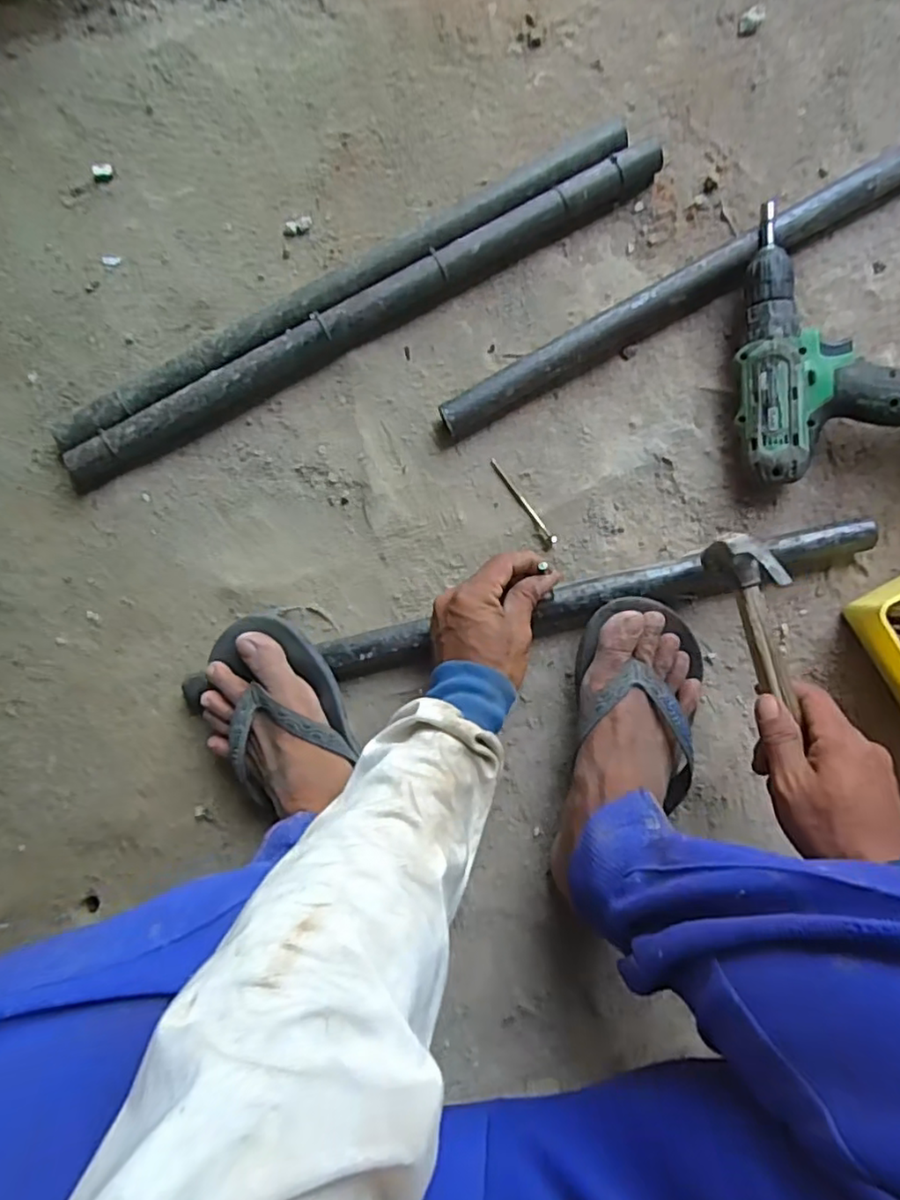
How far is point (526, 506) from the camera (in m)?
0.567
